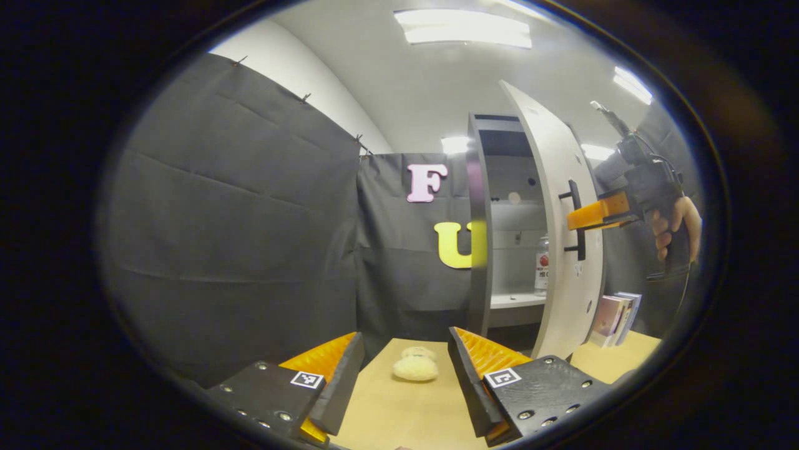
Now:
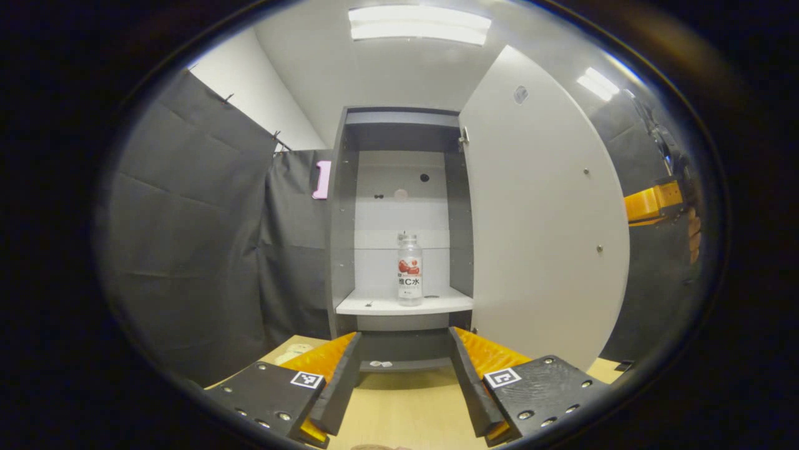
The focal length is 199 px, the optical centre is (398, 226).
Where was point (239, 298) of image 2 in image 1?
[335, 302]
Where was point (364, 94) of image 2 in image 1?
[430, 98]
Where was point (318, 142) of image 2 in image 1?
[389, 148]
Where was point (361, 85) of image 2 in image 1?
[425, 89]
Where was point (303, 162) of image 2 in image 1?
[393, 166]
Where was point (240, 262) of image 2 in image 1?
[337, 265]
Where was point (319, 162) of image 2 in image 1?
[410, 166]
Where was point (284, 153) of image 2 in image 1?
[370, 156]
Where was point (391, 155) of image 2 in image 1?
[500, 161]
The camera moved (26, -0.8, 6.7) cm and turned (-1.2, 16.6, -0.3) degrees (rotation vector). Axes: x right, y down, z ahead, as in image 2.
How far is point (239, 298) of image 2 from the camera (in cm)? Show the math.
In image 1: (335, 302)
Lens distortion: too large to triangulate
Depth by eye ≈ 74.3 cm
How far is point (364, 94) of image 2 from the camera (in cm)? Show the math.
In image 1: (430, 98)
Lens distortion: too large to triangulate
Depth by eye ≈ 203.9 cm
